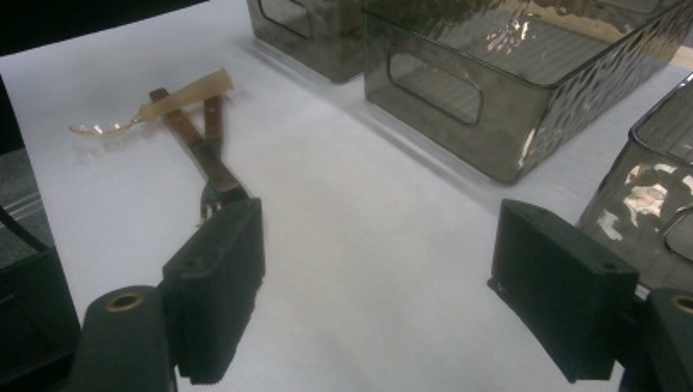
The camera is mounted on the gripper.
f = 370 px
From the camera's point of view, which is nearer: the point at (497, 308) or the point at (259, 185)?
Answer: point at (497, 308)
What's the camera's distance to the point at (112, 182) in centimeters? Digits only.
Answer: 27.0
The point at (493, 319) further away than the point at (390, 206)? Reply YES or NO.
Answer: NO
Let me know the depth of the point at (281, 375). In centimeters, please. Digits only.
Answer: 17.5
